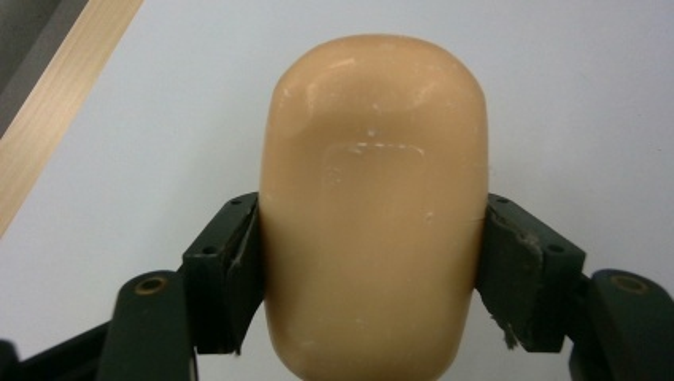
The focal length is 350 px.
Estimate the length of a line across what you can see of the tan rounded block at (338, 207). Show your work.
True span ≈ 5.7 cm
Edges: (259, 207), (485, 207)
Apparent span = 485 − 259 = 226 px
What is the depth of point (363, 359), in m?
0.085
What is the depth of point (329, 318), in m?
0.084
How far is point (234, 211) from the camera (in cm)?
8.7
